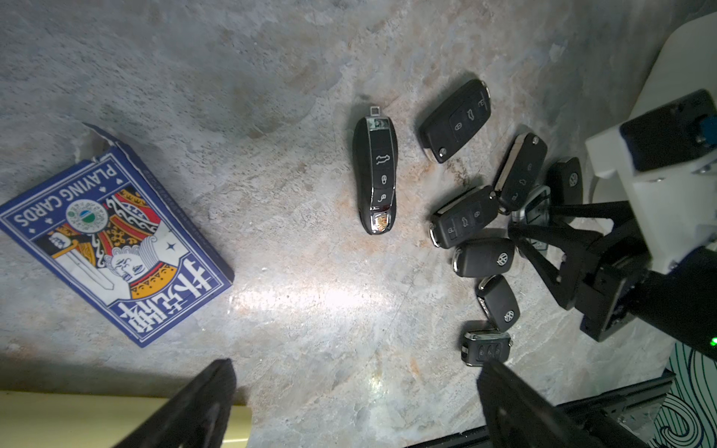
width check, the slim black key vs 0.7in: is it wider
Yep
Roughly how far is the blue playing-card box near column 112, row 240 from the slim black key near column 375, row 174 in the actual scene?
5.8in
Report the depth value at the blue playing-card box.
5.0in
